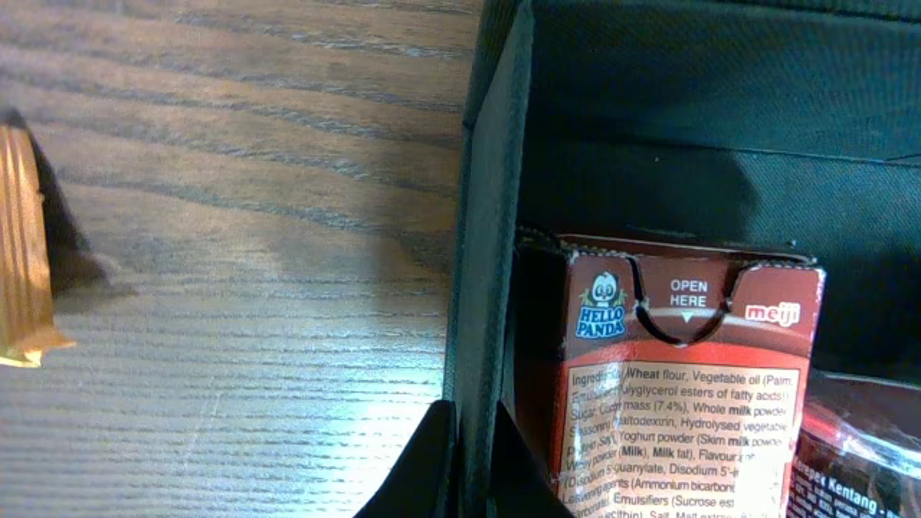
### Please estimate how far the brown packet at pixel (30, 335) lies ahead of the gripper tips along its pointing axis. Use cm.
2.2 cm

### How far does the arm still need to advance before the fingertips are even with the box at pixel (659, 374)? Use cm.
0.6 cm

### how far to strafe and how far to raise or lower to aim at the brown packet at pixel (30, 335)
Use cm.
10.5 cm left; 0.6 cm up

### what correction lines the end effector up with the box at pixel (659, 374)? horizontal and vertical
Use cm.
4.2 cm right; 0.8 cm up

